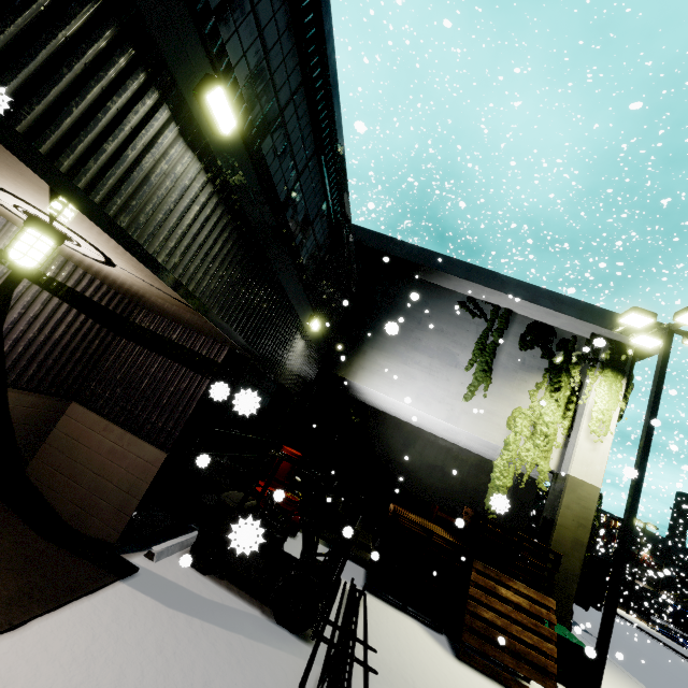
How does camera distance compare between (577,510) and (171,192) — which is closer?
(171,192)

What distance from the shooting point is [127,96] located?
9.23 ft

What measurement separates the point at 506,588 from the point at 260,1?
11.7 m

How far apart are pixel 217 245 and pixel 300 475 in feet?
32.5

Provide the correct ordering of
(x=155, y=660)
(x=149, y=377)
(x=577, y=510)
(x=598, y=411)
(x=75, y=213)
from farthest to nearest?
(x=598, y=411) → (x=577, y=510) → (x=149, y=377) → (x=155, y=660) → (x=75, y=213)

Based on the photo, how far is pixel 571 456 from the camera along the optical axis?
11016 mm

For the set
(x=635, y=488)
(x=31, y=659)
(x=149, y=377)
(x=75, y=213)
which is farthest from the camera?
(x=635, y=488)

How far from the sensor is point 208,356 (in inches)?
230

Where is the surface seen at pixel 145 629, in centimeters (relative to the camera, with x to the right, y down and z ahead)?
(-230, 331, 398)

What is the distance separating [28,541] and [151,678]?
8.09 ft

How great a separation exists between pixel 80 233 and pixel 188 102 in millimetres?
1640

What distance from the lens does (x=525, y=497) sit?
14.2m

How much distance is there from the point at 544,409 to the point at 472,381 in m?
2.49

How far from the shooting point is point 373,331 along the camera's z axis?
13.4 meters

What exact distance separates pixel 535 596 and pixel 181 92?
1119 cm

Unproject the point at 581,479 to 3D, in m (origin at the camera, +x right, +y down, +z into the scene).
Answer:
(7.37, 4.23, 10.70)

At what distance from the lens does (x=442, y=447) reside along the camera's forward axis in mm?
15570

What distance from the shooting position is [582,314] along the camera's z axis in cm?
1188

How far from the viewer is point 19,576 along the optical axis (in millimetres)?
3787

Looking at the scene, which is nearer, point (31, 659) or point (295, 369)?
point (31, 659)

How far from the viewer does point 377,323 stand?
1349 centimetres

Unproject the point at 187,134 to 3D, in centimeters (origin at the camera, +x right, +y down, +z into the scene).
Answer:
(-158, -211, 348)

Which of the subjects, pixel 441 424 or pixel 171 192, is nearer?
pixel 171 192
